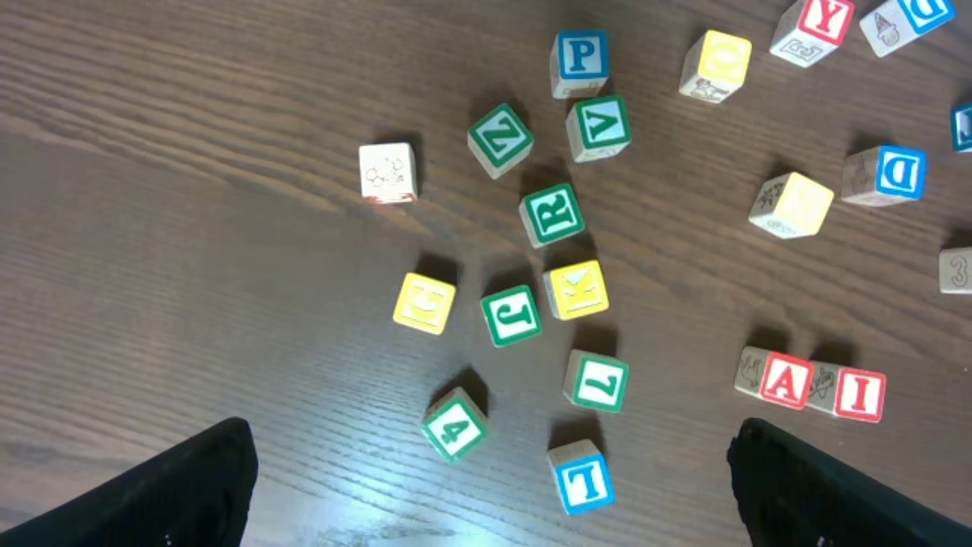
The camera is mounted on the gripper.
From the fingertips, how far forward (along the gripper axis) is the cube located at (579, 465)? Still 5.5 in.
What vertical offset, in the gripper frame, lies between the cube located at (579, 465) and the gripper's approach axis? Estimate: 6.1 in down.
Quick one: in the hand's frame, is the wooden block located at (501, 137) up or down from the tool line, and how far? A correction of 0.6 in up.
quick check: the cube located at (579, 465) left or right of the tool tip Right, judging by the image.
